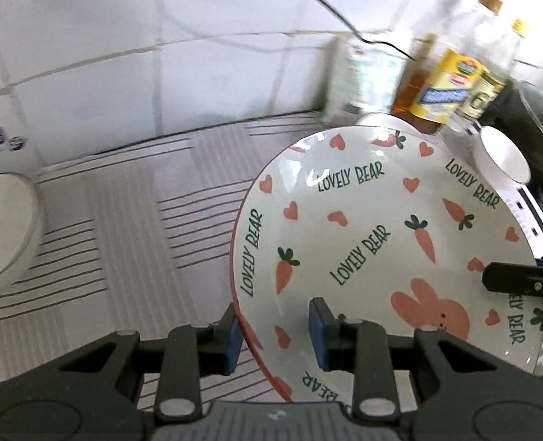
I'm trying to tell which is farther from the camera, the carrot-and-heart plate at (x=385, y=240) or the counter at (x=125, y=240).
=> The counter
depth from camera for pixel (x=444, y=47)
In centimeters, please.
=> 40.5 cm
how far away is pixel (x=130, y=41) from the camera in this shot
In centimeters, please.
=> 23.6 cm
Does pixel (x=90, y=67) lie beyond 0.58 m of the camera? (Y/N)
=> N
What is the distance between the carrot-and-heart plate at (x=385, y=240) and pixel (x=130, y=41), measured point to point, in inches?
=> 9.7 in
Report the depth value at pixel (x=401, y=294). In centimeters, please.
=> 18.0 cm
